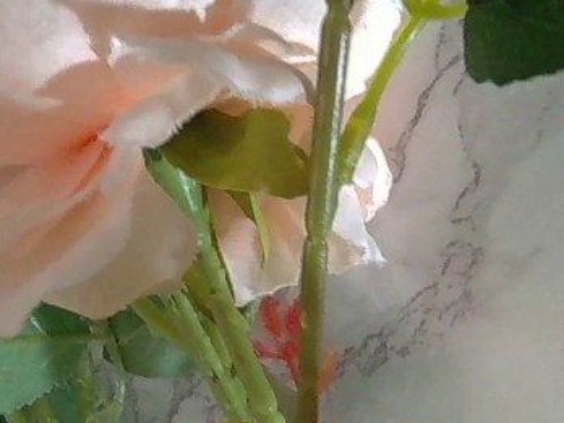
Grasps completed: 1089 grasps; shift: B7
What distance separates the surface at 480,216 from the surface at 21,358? approximately 89 millimeters
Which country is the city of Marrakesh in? Morocco
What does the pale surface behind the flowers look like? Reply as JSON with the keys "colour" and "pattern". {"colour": "whitish grey", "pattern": "marble with dark veins"}
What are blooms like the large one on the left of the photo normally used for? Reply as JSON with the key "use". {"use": "decoration"}
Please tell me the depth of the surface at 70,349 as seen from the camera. approximately 136 millimeters
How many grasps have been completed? 1089 grasps
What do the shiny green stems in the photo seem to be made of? Plastic
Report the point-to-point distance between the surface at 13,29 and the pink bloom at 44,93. approximately 8 millimeters
